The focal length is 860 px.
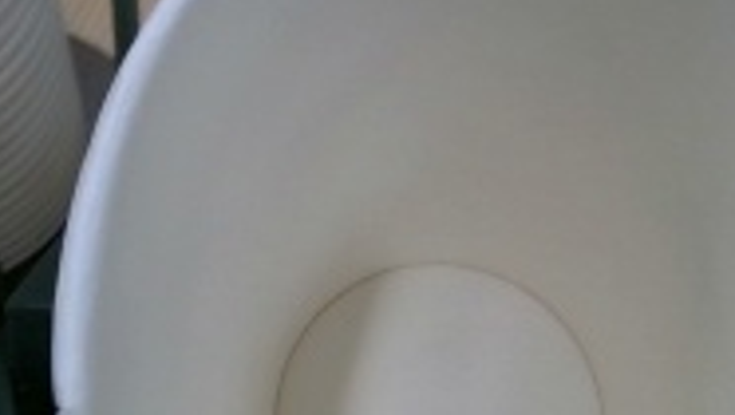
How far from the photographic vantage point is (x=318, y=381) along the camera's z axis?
142mm

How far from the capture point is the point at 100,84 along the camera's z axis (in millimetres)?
246

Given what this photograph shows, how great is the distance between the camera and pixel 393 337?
0.139 m

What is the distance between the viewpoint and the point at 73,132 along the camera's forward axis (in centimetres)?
21.2

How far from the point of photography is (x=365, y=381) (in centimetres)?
14.1
